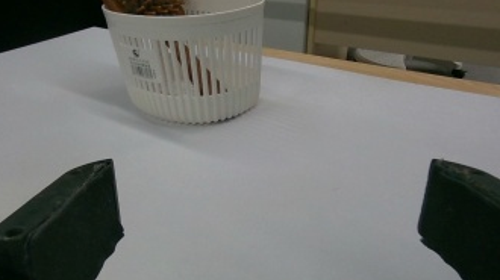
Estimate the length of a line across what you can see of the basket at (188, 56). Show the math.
True size: about 13.6 cm
Edges: (123, 73), (261, 37)
Apparent size = sqrt((261 - 123)^2 + (73 - 37)^2) = 143 px
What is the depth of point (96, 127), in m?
0.322
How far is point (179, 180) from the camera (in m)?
0.249
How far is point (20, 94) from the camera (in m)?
0.398
